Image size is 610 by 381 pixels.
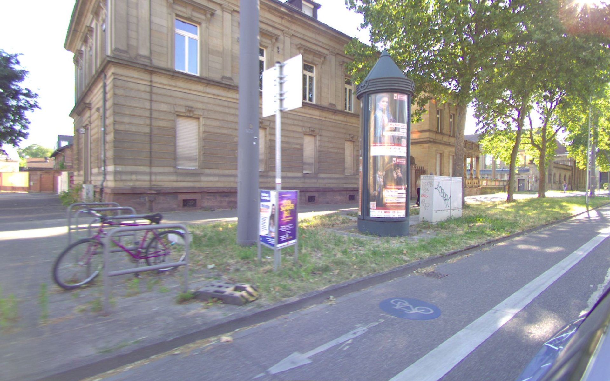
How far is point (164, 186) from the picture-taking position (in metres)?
12.4

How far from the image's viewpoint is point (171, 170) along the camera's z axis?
12.6 meters

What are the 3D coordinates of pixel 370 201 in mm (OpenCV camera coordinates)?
(2000, 407, 9030)

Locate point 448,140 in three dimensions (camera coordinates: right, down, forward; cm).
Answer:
(1342, -407, 2872)

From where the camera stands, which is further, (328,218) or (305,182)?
(305,182)

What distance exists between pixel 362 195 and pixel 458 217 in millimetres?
4977

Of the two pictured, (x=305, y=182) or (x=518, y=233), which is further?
(x=305, y=182)

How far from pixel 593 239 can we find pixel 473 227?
119 inches

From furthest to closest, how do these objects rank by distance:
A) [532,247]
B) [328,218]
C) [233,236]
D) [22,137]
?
1. [22,137]
2. [328,218]
3. [532,247]
4. [233,236]

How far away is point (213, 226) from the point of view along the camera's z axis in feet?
28.3

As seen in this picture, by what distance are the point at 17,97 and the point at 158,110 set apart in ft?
37.5

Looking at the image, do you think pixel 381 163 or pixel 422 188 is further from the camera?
pixel 422 188

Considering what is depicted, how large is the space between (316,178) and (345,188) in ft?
7.92

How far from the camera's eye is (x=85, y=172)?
16.8m

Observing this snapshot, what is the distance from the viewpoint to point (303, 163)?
57.6ft

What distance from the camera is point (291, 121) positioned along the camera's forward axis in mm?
16639

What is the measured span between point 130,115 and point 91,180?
5688 millimetres

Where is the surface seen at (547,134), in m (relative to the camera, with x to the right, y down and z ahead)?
(23.91, -4.88, 30.56)

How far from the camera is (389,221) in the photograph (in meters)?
8.81

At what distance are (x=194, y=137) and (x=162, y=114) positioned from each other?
162cm

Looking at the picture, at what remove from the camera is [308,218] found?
35.8 feet

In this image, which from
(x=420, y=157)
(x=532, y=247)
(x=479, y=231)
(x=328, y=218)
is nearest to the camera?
(x=532, y=247)

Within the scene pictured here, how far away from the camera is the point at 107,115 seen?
12006mm
